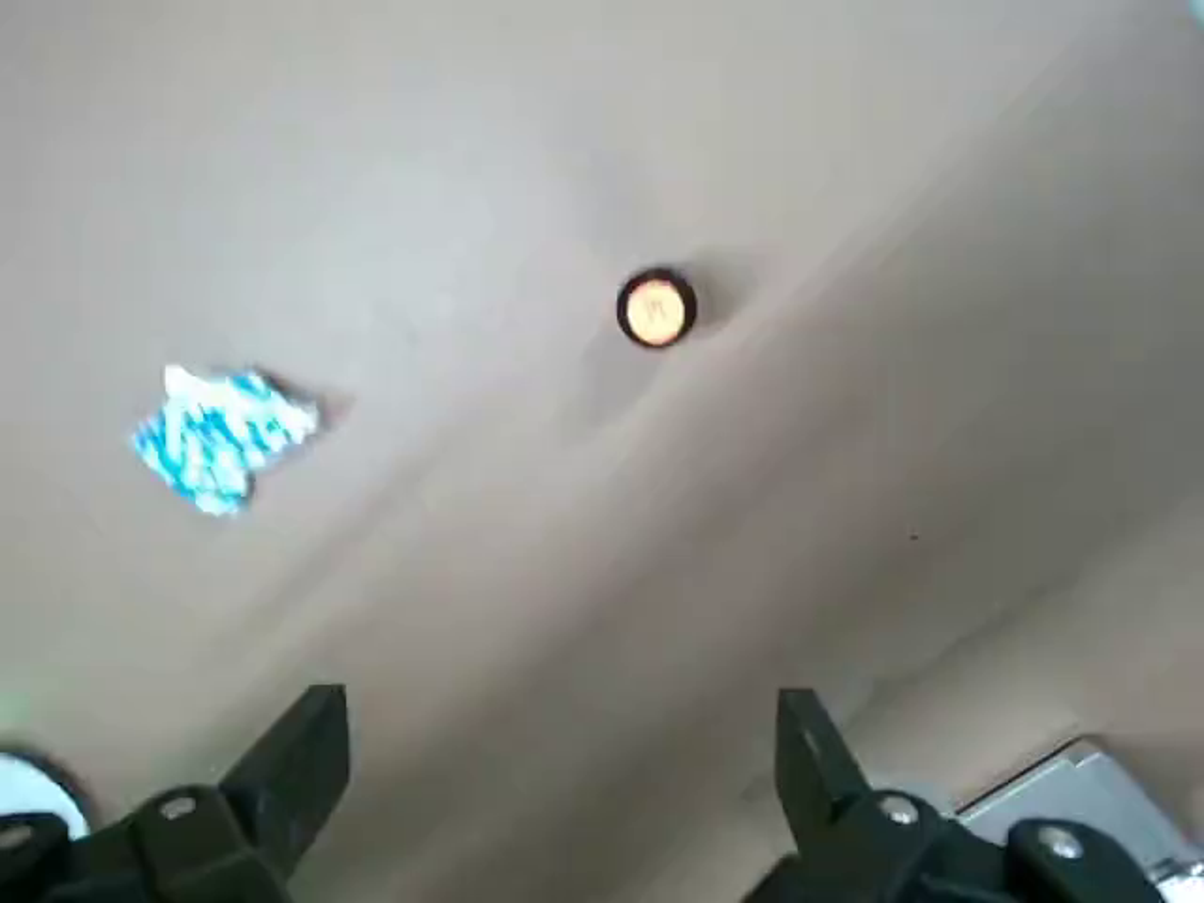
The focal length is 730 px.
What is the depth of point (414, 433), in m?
0.501
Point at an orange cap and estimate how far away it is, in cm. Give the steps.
Location: (657, 311)
Opposite edges: (619, 327), (693, 290)
Apparent span = sqrt((693 - 619)^2 + (327 - 290)^2) = 83 px
True span ≈ 4.4 cm
Depth = focal length * true span / apparent span = 730 * 4.4 / 83 = 38.7 cm
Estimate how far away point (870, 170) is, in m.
0.434
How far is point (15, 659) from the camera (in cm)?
57.6
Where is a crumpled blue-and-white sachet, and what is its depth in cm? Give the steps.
Location: (217, 433)
Opposite edges: (192, 503), (261, 367)
Apparent span = sqrt((261 - 192)^2 + (503 - 367)^2) = 153 px
True span ≈ 11.1 cm
Depth = focal length * true span / apparent span = 730 * 11.1 / 153 = 53.0 cm
